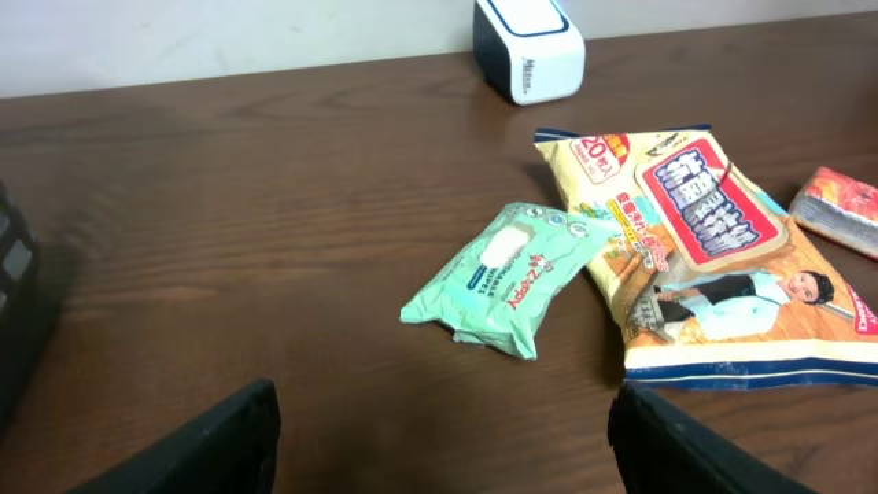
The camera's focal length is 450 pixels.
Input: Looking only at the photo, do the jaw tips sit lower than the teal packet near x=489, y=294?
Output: Yes.
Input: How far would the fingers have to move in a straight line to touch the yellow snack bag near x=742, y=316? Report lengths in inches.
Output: 7.1 inches.
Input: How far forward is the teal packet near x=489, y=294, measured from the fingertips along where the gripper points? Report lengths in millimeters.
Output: Something like 136 millimeters.
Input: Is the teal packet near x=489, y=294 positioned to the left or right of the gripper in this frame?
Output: It's right for the teal packet near x=489, y=294.
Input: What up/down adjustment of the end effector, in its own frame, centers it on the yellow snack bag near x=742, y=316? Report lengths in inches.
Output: It's 1.9 inches down in the gripper's frame.
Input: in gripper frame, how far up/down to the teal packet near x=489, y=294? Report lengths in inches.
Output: You'd move 2.2 inches down.
